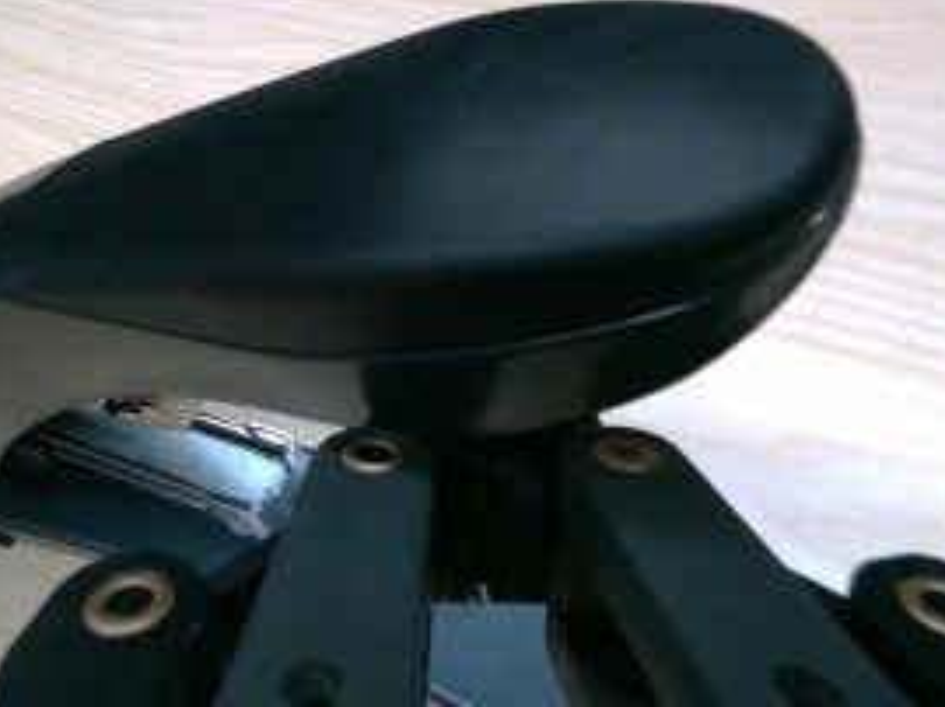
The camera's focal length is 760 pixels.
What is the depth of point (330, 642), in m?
0.052
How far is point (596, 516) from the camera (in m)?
0.068
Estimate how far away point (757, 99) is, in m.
0.067
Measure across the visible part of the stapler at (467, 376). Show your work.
Actual size ≈ 6.3 cm
Edge pixels: (466, 23), (469, 600)
Apparent size = sqrt((469 - 466)^2 + (600 - 23)^2) = 577 px
